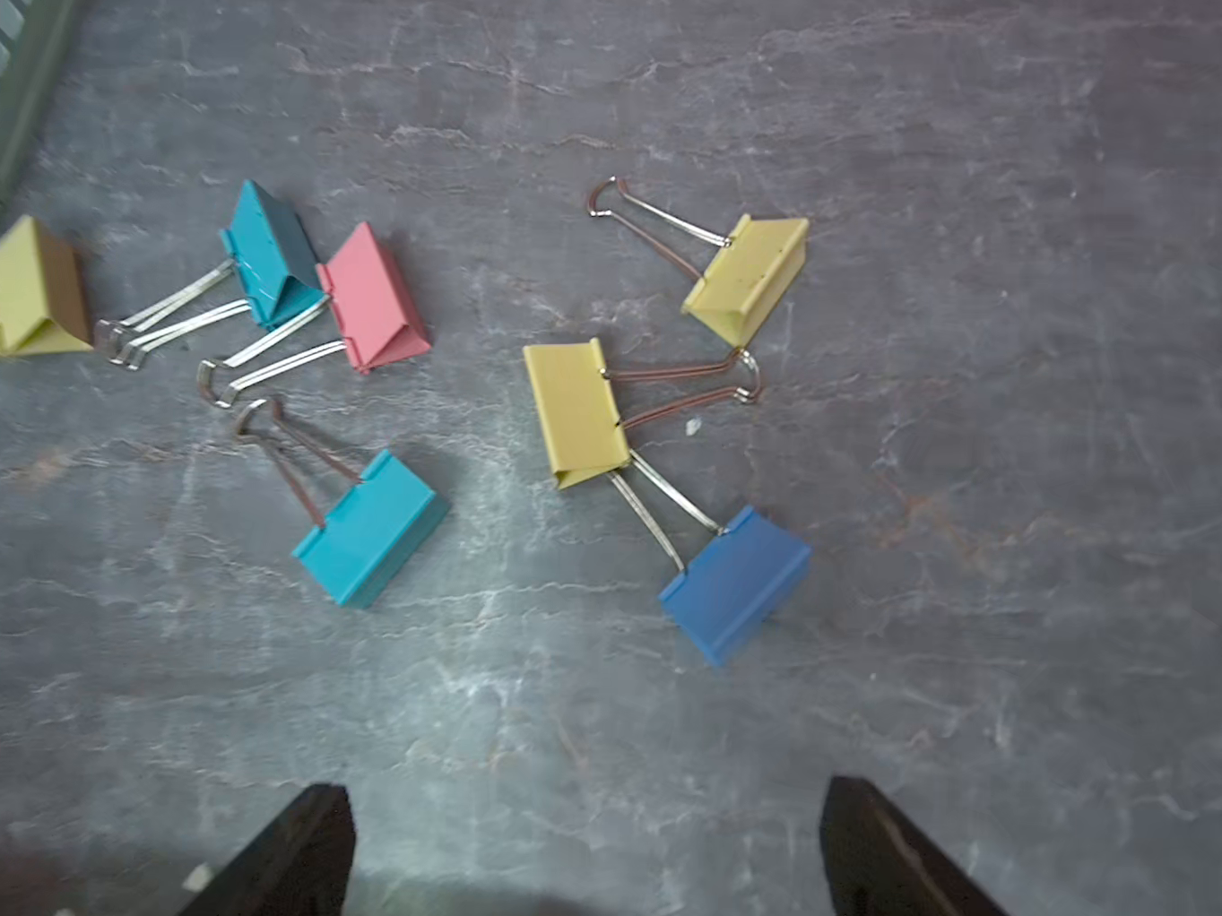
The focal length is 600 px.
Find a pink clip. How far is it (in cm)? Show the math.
Location: (370, 301)
Edges: (344, 243), (394, 362)
Apparent span = sqrt((394 - 344)^2 + (362 - 243)^2) = 129 px
Physical span ≈ 5.3 cm
Distance = focal length * physical span / apparent span = 600 * 5.3 / 129 = 24.7 cm
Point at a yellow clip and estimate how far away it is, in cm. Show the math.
Location: (36, 309)
Edges: (20, 220), (41, 353)
Apparent span = sqrt((41 - 20)^2 + (353 - 220)^2) = 135 px
Physical span ≈ 5.7 cm
Distance = focal length * physical span / apparent span = 600 * 5.7 / 135 = 25.3 cm
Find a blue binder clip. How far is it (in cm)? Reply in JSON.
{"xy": [359, 544], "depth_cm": 22.4}
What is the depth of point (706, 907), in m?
0.214
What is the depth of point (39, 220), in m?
0.290
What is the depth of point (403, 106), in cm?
29.6
